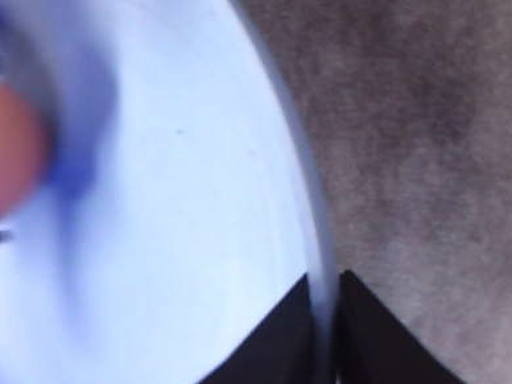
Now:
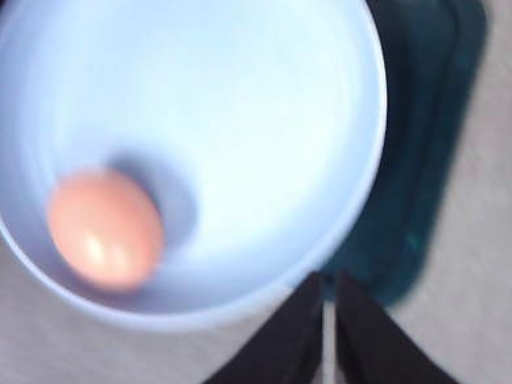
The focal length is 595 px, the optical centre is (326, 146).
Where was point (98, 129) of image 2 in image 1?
out of view
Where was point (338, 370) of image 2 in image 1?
on the gripper
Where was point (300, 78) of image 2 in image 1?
out of view
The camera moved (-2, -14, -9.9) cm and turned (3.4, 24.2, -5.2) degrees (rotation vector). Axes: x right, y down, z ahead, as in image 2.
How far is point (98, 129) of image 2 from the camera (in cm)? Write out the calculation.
In image 1: out of view, so can't triangulate
Depth by eye ≈ 29.9 cm
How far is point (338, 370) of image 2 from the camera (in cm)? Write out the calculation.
In image 1: it moves with the camera, so can't triangulate
Depth by eye ≈ 10.3 cm
